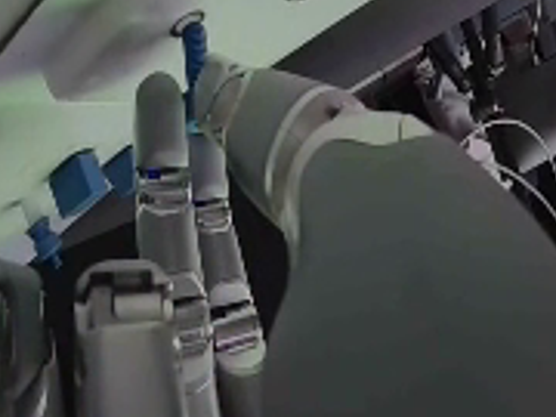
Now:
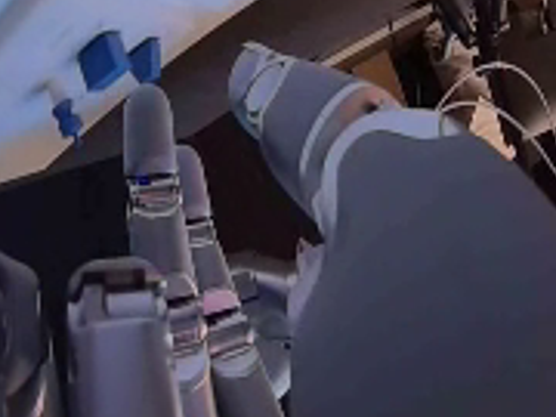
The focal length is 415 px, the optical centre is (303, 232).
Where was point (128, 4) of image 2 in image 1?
[97, 121]
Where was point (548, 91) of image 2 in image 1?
[544, 129]
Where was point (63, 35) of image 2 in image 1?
[27, 165]
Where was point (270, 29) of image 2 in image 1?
hidden
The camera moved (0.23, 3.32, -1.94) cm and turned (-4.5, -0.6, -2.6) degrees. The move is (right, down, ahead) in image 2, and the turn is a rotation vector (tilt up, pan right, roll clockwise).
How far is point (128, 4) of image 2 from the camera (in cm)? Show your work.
In image 1: (97, 121)
Lens distortion: too large to triangulate
Estimated depth ≈ 17.1 cm
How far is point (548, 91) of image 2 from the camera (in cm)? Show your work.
In image 1: (544, 129)
Lens distortion: too large to triangulate
Estimated depth ≈ 125.8 cm
